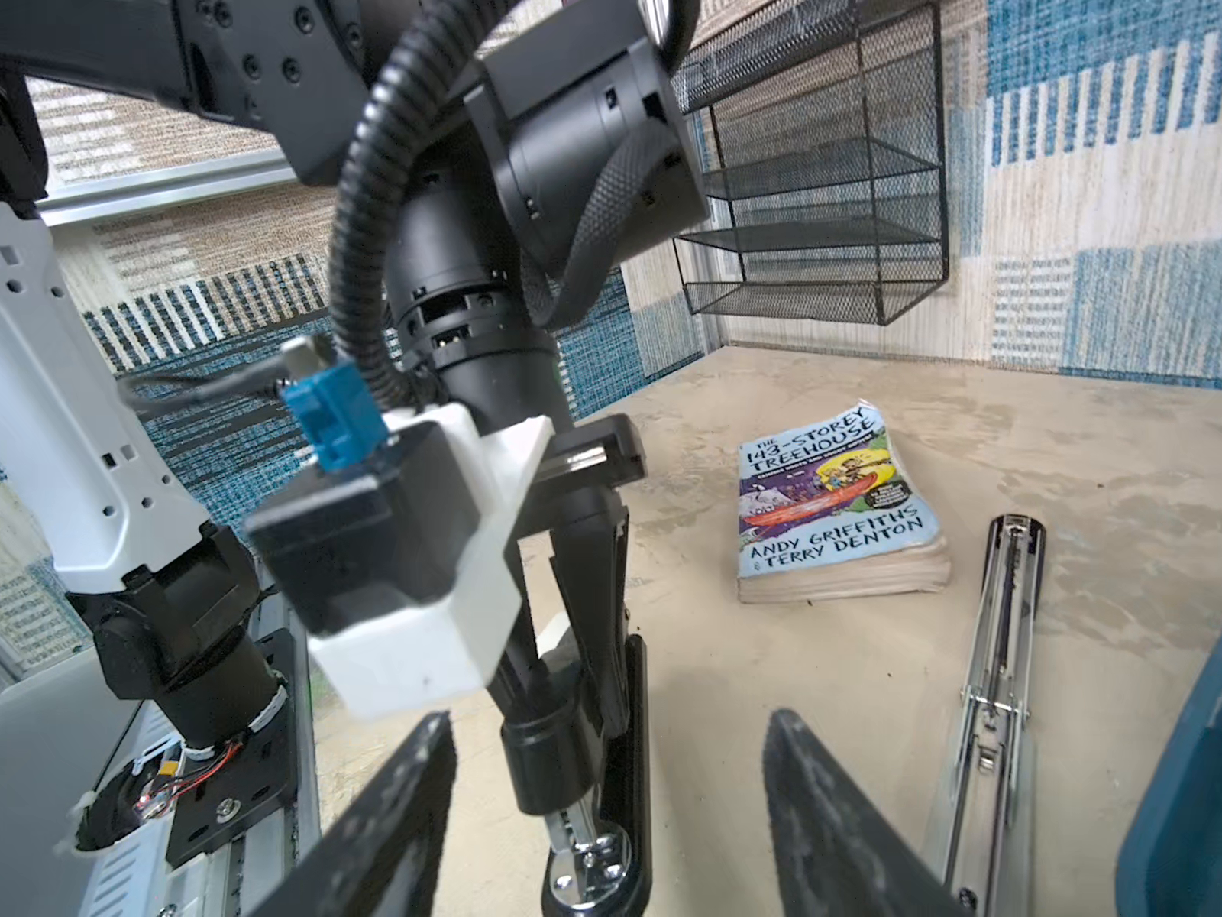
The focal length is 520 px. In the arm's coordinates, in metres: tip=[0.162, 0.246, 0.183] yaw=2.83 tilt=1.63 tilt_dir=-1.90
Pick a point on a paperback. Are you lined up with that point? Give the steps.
Paperback: pixel (832, 491)
Going straight down, the gripper lands: below the picture
Gap right in the picture ~ 0.146 m
Gap up in the picture ~ 0.289 m
Picture right, in the arm's axes = (cos(yaw), sin(yaw)) = (cos(2.83), sin(2.83)) = (-0.952, 0.307)
Picture up, in the arm's axes = (-sin(yaw), cos(yaw)) = (-0.307, -0.952)
Move = gap right * picture right + gap up * picture up = 0.146 * (-0.952, 0.307) + 0.289 * (-0.307, -0.952) = (-0.228, -0.230) m
New position = tip + move = (0.162, 0.246) + (-0.228, -0.230) = (-0.066, 0.016) m
Length of the move = sqrt((-0.228)**2 + (-0.230)**2) = 0.324 m
Lined up (within 0.02 m)? 0.324 >= 0.02, so no
